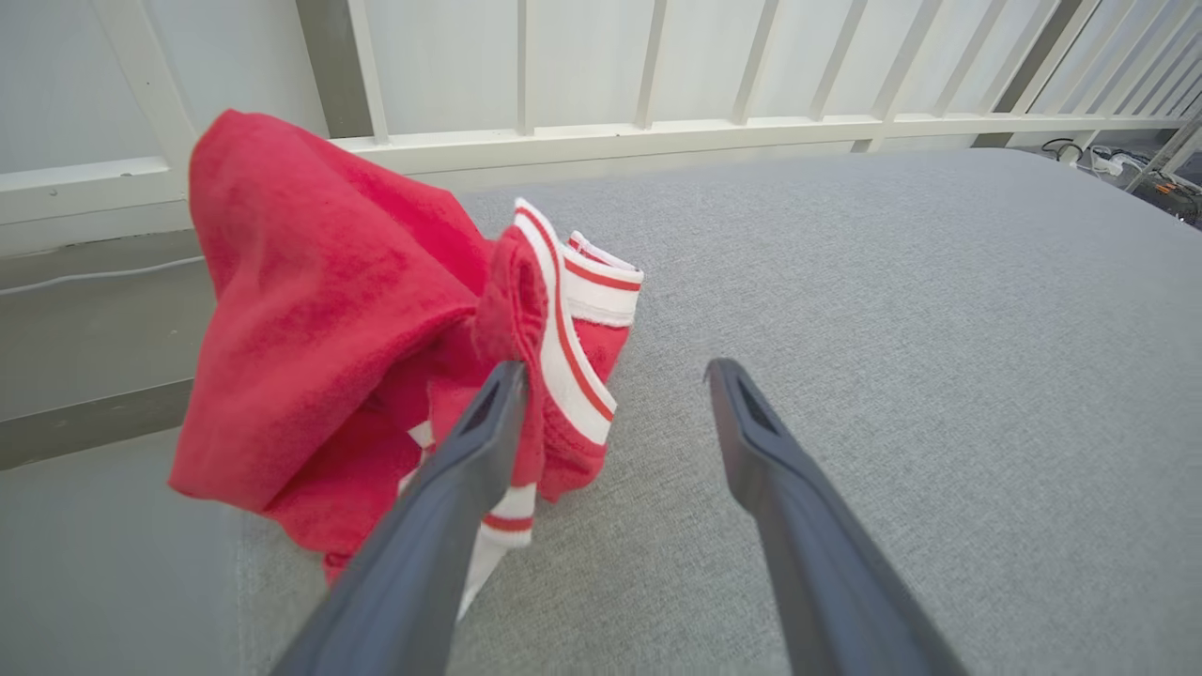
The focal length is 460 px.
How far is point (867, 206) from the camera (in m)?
0.362
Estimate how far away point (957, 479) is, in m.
0.193
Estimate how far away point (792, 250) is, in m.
0.302
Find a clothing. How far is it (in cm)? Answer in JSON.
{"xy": [318, 311], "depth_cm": 14.3}
